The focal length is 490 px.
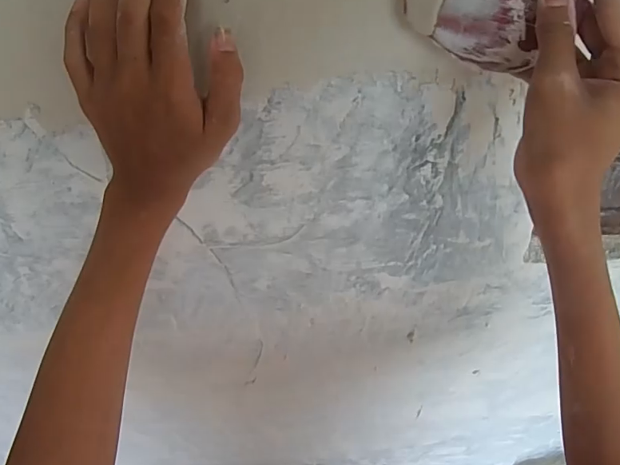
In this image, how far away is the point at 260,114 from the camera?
310 mm

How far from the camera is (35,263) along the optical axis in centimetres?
37.7

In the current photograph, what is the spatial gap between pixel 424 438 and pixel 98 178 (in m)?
0.637

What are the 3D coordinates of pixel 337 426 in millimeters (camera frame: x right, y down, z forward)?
(36, 268, 642)

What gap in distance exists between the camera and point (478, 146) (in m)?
0.343

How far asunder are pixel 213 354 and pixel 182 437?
0.754ft

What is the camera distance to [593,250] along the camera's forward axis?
22.6 centimetres

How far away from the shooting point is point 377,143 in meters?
0.334

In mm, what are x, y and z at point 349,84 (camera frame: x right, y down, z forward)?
(24, -94, 301)

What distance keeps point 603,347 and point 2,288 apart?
481 mm

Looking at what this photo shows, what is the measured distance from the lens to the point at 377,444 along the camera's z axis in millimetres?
712

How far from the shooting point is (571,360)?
261mm

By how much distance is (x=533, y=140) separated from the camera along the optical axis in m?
0.222

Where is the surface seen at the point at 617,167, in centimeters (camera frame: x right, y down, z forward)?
(29.9, -6.8, 41.0)

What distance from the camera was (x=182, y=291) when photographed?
0.420 meters
